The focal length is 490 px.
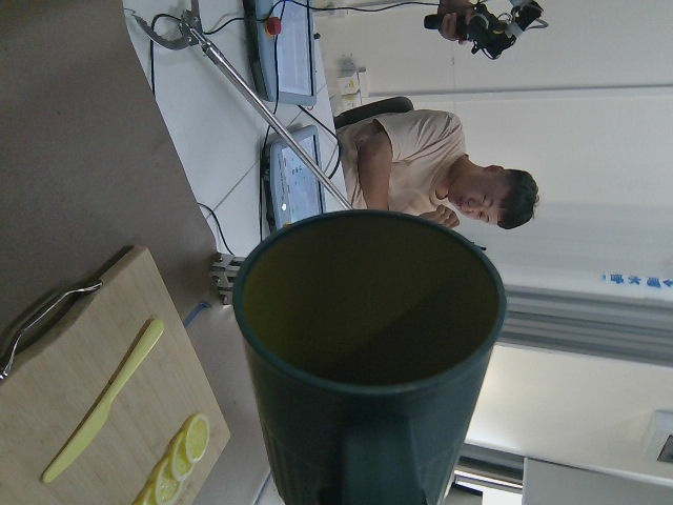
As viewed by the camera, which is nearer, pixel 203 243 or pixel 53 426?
pixel 53 426

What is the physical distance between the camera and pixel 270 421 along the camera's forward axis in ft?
0.459

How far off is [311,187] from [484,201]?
0.603 meters

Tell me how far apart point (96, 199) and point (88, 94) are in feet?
0.310

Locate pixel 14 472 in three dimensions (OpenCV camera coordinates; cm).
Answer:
(-25.6, 17.3, 38.6)

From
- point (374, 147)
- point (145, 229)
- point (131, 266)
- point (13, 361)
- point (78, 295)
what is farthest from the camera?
point (374, 147)

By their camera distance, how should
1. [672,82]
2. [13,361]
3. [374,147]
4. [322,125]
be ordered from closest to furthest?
[13,361] < [322,125] < [374,147] < [672,82]

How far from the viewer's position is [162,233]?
545 millimetres

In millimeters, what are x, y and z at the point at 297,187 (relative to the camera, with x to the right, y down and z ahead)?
(-83, -141, 1023)

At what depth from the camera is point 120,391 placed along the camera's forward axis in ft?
1.587

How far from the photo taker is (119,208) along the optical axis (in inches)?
19.08

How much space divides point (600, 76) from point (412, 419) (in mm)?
2431

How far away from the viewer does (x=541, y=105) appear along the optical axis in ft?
7.467

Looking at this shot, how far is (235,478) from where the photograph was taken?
73.9cm

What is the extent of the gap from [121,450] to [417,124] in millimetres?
1249

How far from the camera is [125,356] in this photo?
487mm

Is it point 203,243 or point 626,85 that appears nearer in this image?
point 203,243

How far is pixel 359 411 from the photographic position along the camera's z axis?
117 millimetres

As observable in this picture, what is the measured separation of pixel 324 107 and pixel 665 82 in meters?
1.682

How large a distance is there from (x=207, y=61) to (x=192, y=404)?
510mm

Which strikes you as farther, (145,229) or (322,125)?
(322,125)

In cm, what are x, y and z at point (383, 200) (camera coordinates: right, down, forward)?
(14.2, -16.8, 149.6)

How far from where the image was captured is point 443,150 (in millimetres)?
1511
